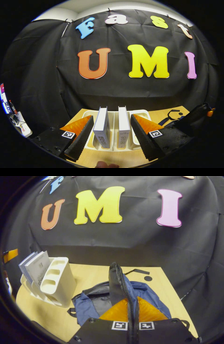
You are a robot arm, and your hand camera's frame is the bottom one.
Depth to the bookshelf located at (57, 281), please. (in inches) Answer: The depth is 13.5 in.
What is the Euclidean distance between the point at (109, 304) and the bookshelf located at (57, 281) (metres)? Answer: Best guess: 0.260 m.
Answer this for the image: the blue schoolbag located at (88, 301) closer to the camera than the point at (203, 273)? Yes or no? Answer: yes
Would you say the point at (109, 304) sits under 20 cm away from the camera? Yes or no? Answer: no
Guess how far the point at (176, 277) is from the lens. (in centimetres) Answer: 61.7 cm, roughly.
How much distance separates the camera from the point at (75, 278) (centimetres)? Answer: 61.9 cm from the camera.
